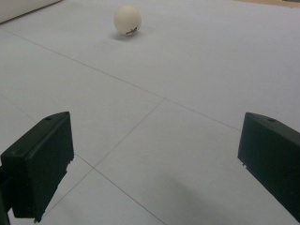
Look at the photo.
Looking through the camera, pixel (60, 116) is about 88 millimetres away.
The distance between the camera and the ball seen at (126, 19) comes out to 276 millimetres.
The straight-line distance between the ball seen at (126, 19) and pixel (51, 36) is 131 millimetres.
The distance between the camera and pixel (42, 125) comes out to 80 millimetres.
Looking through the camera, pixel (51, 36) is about 312 millimetres away.
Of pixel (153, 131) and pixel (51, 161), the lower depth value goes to pixel (51, 161).
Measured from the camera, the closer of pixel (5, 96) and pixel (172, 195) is pixel (172, 195).
